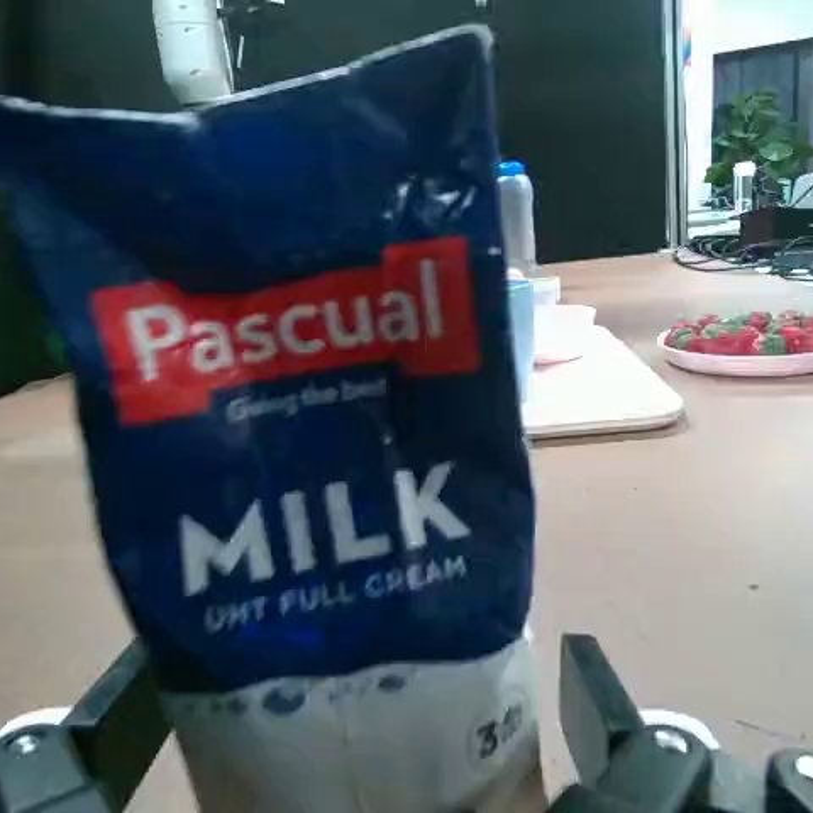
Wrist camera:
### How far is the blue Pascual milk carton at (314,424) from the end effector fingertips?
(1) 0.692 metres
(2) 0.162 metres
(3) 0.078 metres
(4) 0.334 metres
3

